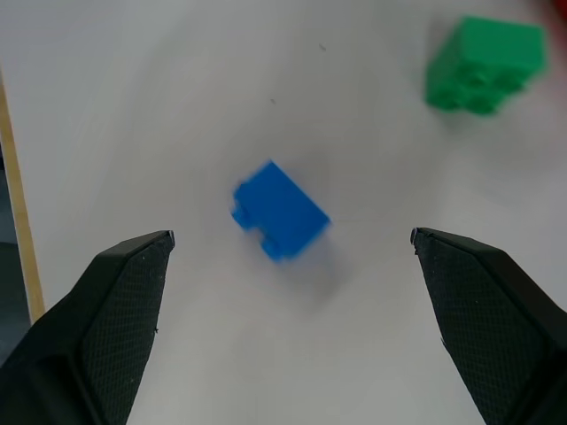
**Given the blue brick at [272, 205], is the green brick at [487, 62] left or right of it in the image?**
right

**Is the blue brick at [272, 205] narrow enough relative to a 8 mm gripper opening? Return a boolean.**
false

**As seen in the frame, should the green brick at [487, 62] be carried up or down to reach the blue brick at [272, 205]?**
down

